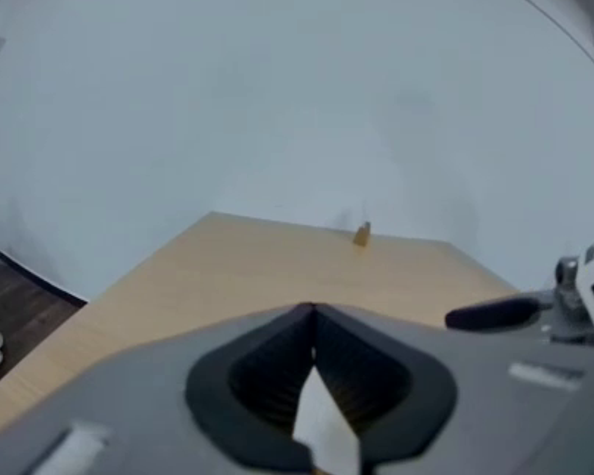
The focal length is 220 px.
Give me the depth of the point at <452, 134>. In cm, please. Digits only.
67.3

In terms of distance from the camera, by what margin does the point at <265, 8> exceed the point at <146, 318>? In cm, please. Digits only.
20.7

Distance from the point at <146, 318> to the point at <265, 8>? In cm, please. Digits only.
91.5

distance from camera to the point at <121, 152>? In cm, please. Digits only.
67.1

Can you tell how far the point at <387, 81> is from the camera? In cm, please. Digits only.
60.6

Work out how far the point at <294, 243> is from the camera's viewpoint. In cm, please. Digits only.
63.9

Please determine how far apart the point at <121, 152> and the point at <452, 134> are. In cm, please. Digits only.
126.4

What distance is the point at <305, 128> from the camera at? In cm, please. Digits only.
66.8

